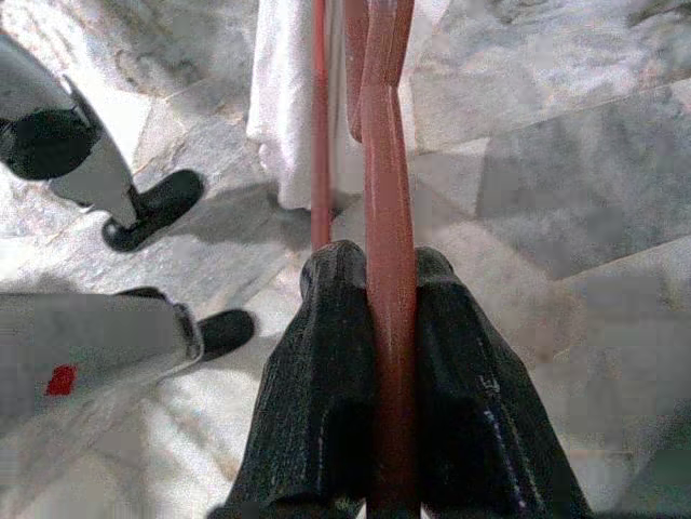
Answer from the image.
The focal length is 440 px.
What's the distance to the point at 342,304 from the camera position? Looks like 70 mm.
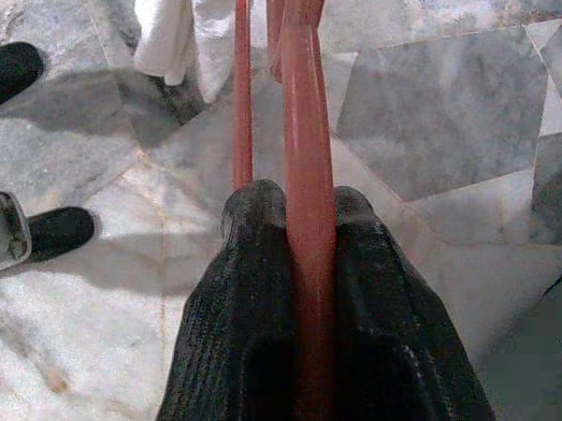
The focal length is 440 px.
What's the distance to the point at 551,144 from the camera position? Looks like 923 mm.
